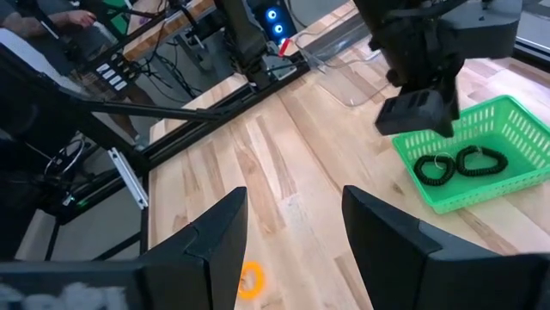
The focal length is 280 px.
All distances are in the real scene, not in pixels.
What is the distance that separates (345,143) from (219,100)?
369 millimetres

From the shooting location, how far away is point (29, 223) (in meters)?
2.488

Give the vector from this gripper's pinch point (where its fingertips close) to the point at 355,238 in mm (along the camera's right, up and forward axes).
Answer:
(17, -10, -16)

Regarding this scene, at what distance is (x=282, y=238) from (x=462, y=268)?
15.86 inches

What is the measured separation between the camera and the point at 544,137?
0.315m

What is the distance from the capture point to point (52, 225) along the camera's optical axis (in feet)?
8.032

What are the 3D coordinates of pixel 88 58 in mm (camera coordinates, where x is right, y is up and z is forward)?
(-1046, 543, 1571)

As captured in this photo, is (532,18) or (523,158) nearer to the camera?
(523,158)

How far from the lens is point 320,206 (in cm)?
44.1

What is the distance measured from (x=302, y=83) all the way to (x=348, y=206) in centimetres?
58.0

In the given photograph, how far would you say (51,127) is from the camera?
105.24 inches

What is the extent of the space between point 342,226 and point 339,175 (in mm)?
89

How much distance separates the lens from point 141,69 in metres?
1.659

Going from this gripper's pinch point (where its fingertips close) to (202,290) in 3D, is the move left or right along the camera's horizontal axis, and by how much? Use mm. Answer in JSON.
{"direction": "left", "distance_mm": 25}

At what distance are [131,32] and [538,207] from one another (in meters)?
1.819

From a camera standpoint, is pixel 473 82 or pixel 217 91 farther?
pixel 217 91

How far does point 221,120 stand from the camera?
0.678 m

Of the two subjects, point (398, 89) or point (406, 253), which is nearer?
point (406, 253)

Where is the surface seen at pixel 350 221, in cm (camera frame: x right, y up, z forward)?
(2.7, -2.4, 9.8)

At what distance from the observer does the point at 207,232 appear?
0.230 feet

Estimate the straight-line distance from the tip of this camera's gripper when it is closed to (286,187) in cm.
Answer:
38.5

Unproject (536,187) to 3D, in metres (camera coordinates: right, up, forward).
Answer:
(0.314, -0.039, 0.330)

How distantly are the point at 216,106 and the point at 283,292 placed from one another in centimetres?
47.6

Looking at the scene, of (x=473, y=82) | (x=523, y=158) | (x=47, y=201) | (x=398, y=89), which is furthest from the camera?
(x=47, y=201)

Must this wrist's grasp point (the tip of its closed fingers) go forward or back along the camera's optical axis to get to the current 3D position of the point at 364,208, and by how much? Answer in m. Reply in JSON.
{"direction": "back", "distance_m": 0.024}

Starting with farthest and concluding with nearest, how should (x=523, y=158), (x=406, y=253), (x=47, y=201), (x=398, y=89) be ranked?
(x=47, y=201) > (x=398, y=89) > (x=523, y=158) > (x=406, y=253)

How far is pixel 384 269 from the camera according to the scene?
0.247 feet
